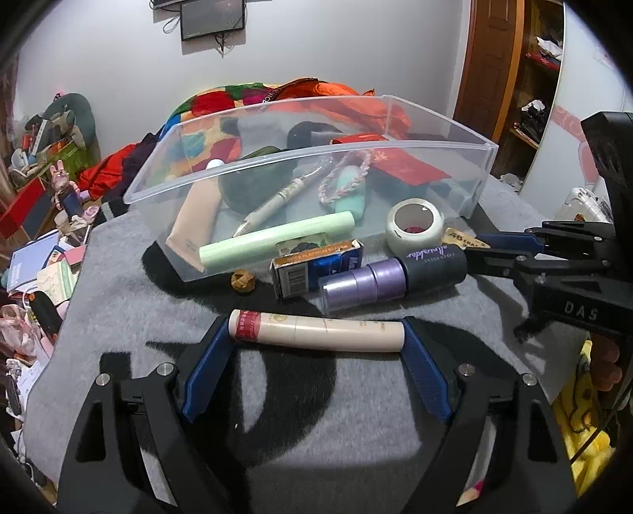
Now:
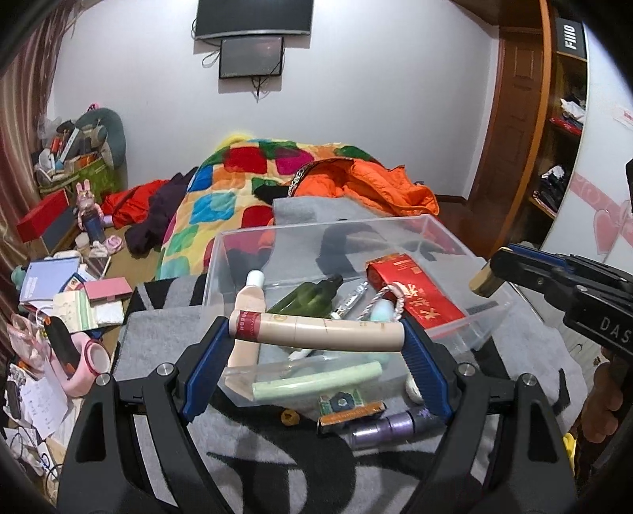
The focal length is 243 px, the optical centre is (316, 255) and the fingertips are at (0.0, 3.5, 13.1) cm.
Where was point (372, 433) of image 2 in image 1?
[349, 286]
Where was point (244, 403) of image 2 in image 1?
[192, 275]
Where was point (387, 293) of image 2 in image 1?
[353, 156]
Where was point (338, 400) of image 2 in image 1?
[301, 249]
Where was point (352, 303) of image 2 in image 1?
[316, 172]
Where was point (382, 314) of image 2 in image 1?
[348, 177]
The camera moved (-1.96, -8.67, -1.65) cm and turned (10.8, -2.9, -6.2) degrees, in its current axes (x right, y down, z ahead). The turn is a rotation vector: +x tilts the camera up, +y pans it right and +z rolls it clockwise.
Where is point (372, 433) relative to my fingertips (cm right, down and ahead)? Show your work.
In image 1: (349, 286)
Lens distortion: too large to triangulate
Depth by eye ~ 13.5 cm
Right of the camera ~ 4.0 cm
Down from the camera ~ 12.6 cm
Offset = (right, down, depth) - fingertips = (4.0, 12.6, 13.5) - (0.0, 3.5, 13.1) = (4.0, 9.1, 0.4) cm
Between the fingers? no
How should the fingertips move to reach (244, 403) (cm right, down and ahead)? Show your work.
In image 1: (192, 275)
Lens distortion: too large to triangulate
Depth by eye ~ 15.8 cm
Right of the camera ~ -5.6 cm
Down from the camera ~ 11.5 cm
Offset = (right, down, depth) - fingertips = (-5.6, 11.5, 15.8) - (0.0, 3.5, 13.1) = (-5.6, 8.0, 2.7) cm
Between the fingers? no
